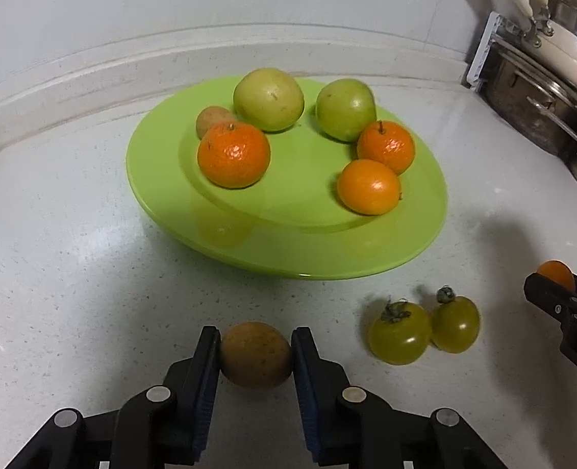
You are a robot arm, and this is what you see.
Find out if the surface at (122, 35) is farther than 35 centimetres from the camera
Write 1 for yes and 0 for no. 0
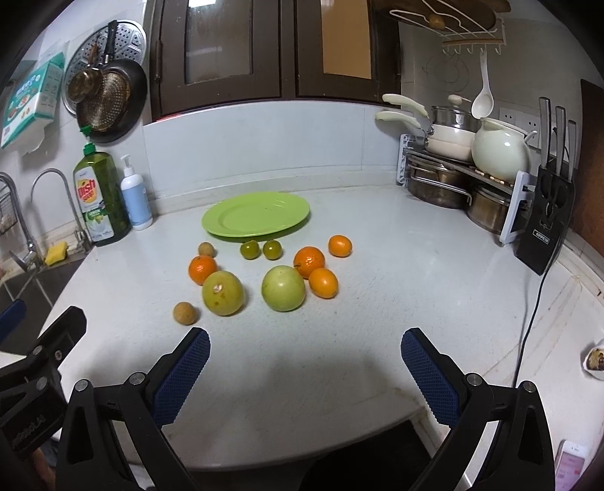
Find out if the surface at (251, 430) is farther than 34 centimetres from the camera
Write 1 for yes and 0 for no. 0
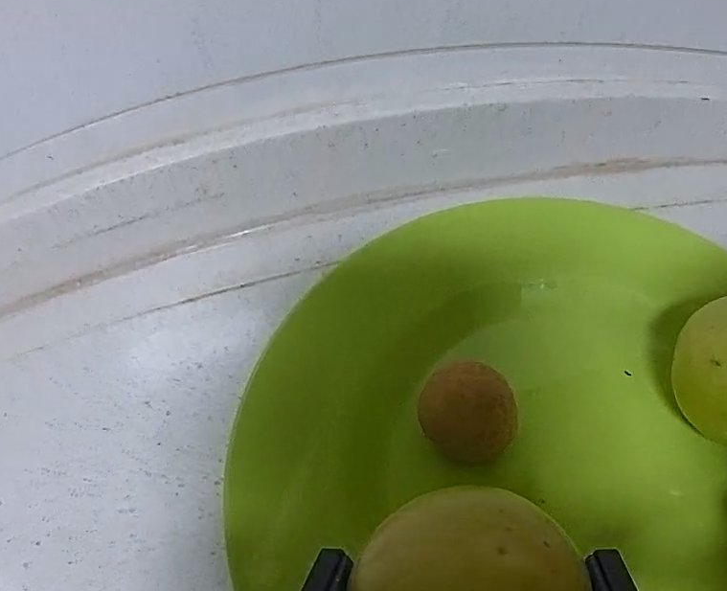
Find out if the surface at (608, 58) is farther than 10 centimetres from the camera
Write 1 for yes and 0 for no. 1
